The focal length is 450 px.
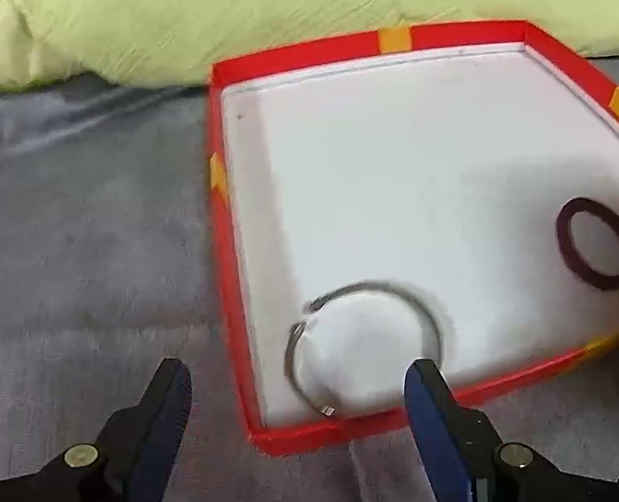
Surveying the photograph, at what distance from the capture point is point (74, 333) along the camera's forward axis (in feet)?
0.67

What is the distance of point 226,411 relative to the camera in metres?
0.17

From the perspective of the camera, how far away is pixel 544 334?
17.2cm

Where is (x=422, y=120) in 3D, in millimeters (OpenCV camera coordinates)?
(72, -83, 274)

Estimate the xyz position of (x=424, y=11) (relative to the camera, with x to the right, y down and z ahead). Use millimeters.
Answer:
(91, -188, 312)

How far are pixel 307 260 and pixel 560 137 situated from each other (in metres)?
0.18

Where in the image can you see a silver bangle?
(295, 350)

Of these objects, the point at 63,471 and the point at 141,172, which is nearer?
the point at 63,471

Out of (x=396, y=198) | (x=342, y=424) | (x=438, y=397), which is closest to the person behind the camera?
(x=438, y=397)

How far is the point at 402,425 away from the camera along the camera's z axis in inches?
6.15

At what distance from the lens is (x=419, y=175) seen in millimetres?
241

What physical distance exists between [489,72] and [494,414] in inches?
10.14

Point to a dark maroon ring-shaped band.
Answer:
(564, 241)

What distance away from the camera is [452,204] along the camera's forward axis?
225mm

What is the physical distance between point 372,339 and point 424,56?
0.24 meters

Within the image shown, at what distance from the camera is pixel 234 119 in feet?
0.98

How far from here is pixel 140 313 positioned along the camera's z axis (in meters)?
0.21

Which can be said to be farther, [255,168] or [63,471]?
[255,168]

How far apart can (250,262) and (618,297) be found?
0.589ft
